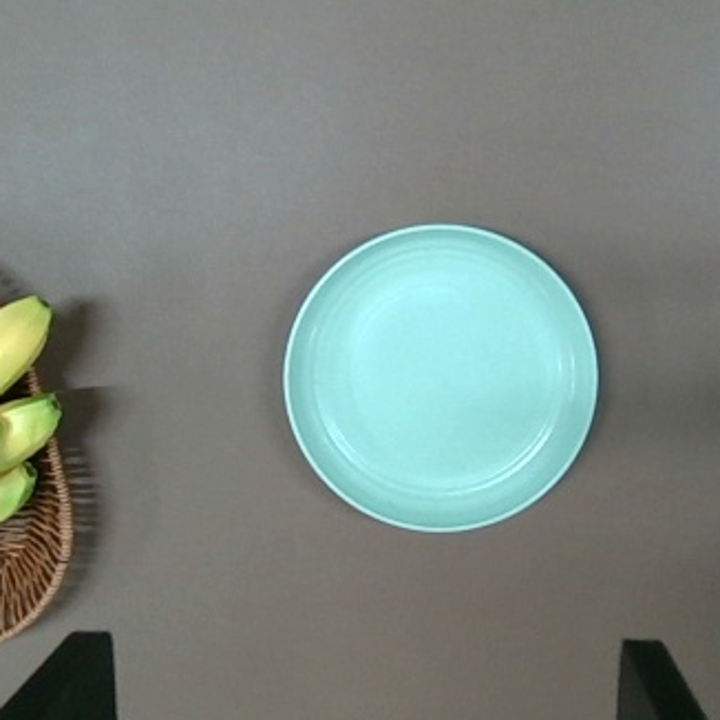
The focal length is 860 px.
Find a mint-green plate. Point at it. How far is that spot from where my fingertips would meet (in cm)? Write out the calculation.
Where the fingertips would meet: pixel (368, 688), depth ≈ 16.4 cm
Mint-green plate: pixel (442, 354), depth ≈ 56.0 cm
Forward = object depth - fingertip depth = 56.0 - 16.4 = 39.6 cm
Right of the fingertips ≈ 2.4 cm
Down from the fingertips ≈ -6.9 cm
Straight-line distance = sqrt(forward^2 + right^2 + down^2) = sqrt(39.6^2 + 2.4^2 + (-6.9)^2) = 40.3 cm
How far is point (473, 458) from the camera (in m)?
0.57
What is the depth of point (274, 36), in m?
0.53
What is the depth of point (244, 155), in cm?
54.2
